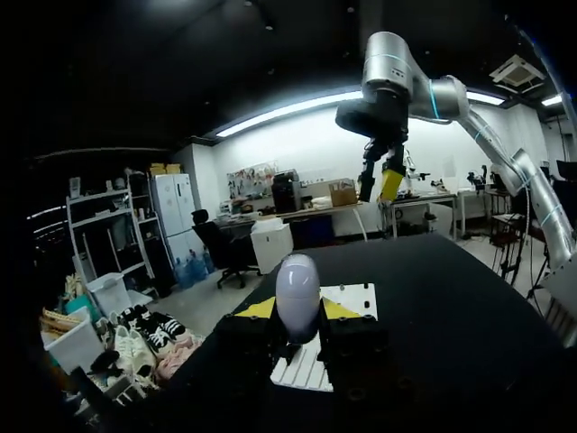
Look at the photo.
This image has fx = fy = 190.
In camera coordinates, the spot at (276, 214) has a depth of 3.0 m.
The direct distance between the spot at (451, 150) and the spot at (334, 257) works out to 3.2 m.
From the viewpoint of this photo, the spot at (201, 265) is 2.8 m away.
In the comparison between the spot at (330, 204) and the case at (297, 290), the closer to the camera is the case at (297, 290).
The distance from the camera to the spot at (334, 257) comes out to 0.7 m.
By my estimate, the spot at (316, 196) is 3.1 m from the camera.
